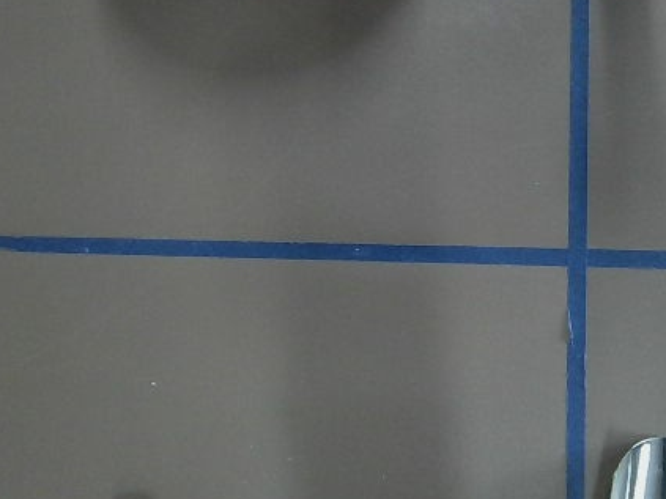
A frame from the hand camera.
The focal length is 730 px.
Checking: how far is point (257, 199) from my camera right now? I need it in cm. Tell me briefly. Point (257, 199) lies at roughly 43.1cm from the camera.
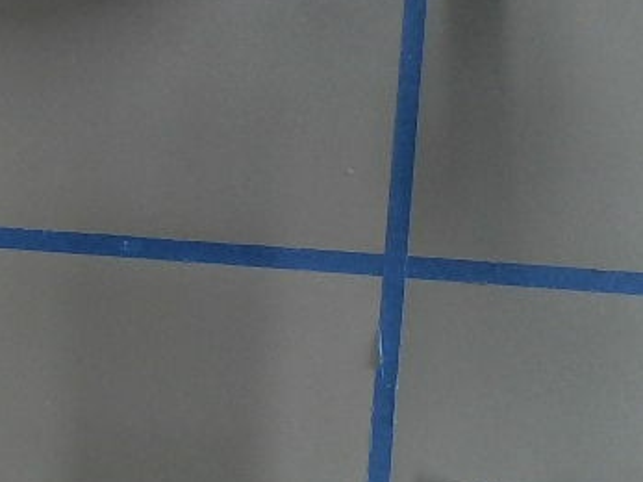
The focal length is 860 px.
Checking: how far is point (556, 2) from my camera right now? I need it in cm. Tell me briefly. Point (556, 2) lies at roughly 39.7cm from the camera.
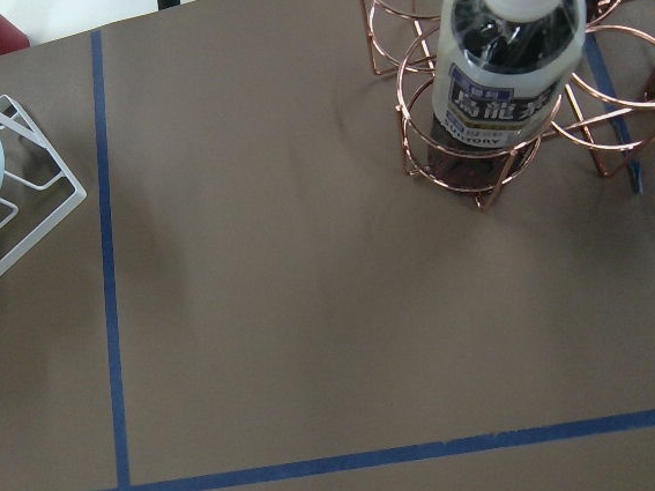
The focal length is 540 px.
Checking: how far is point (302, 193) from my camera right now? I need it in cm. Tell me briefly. Point (302, 193) lies at roughly 41.8cm from the camera.
